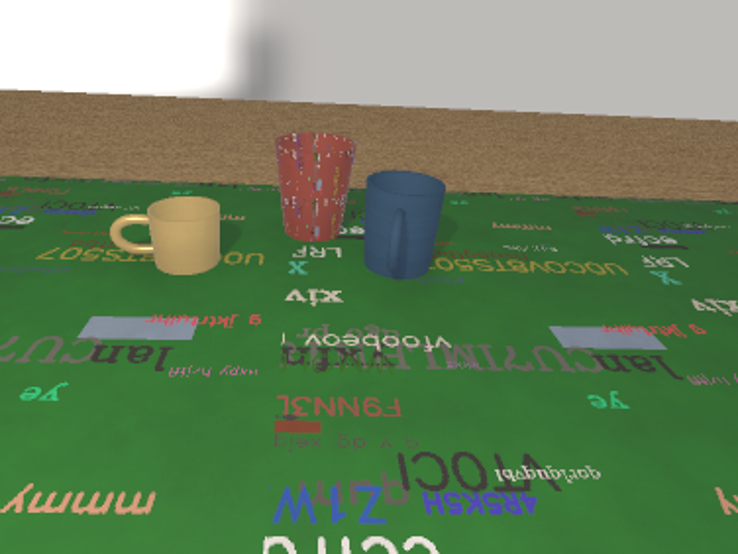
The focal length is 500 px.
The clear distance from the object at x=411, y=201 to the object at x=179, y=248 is 5.8 inches.
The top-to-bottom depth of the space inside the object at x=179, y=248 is 2.0 inches.
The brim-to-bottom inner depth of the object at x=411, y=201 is 3.4 inches.
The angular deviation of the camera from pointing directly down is 61 deg.
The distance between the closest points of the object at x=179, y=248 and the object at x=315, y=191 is 3.1 inches.
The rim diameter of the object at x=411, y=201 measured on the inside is 2.8 inches.
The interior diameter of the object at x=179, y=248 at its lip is 2.6 inches.
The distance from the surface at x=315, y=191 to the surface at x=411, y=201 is 4.7 inches.
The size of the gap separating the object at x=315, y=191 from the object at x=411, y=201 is 1.4 inches.
